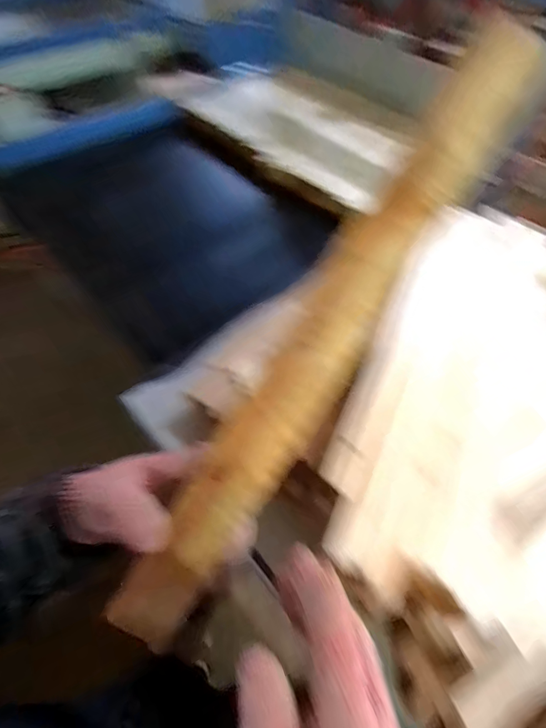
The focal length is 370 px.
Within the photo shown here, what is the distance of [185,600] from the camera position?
267 millimetres

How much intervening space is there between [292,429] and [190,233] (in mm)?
862

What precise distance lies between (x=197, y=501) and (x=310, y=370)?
12.4cm

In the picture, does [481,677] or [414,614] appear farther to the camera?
[414,614]

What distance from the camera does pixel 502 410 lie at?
1.279ft

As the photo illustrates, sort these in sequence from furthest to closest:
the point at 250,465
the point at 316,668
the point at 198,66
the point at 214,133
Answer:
1. the point at 198,66
2. the point at 214,133
3. the point at 250,465
4. the point at 316,668

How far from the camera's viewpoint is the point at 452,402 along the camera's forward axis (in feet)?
1.23

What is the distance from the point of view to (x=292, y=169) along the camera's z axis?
1.03m

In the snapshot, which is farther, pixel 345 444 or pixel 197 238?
pixel 197 238

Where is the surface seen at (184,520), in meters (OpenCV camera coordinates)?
(-0.064, 0.113, 0.264)

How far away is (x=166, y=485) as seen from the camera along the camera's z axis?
278 mm

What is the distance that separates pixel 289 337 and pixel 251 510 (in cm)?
12.6

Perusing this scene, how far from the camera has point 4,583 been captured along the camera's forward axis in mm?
323

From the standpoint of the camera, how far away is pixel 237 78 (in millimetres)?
1385

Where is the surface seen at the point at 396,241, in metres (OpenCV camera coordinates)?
(0.083, -0.081, 0.242)

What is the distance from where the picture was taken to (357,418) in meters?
0.34

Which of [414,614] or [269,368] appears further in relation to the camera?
[414,614]

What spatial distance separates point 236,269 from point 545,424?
86.4 centimetres

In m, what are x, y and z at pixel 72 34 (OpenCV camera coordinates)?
(-0.802, -1.322, 1.443)

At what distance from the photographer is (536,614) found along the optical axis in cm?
30.2

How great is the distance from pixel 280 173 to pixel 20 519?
39.71 inches

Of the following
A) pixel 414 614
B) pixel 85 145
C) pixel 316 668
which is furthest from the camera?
pixel 85 145

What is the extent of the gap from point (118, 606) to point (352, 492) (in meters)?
0.20
